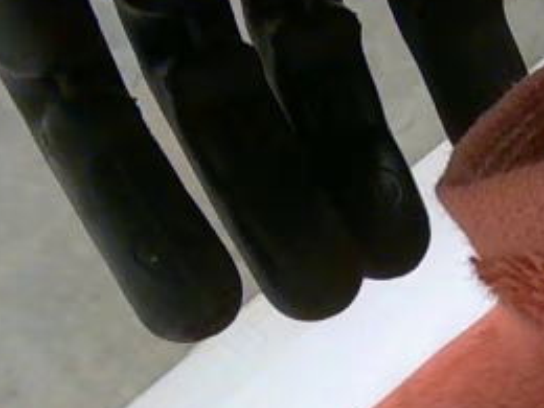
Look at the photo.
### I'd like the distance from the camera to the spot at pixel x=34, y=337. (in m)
Its depth is about 0.561 metres.

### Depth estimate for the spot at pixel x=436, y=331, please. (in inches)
Roughly 10.8 inches.

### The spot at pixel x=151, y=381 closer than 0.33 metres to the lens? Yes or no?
No.

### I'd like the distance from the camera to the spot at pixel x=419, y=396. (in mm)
That's 231 millimetres.

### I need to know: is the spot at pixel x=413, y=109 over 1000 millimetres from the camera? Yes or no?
No.

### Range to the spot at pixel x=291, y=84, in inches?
The camera is 5.5 inches from the spot at pixel x=291, y=84.

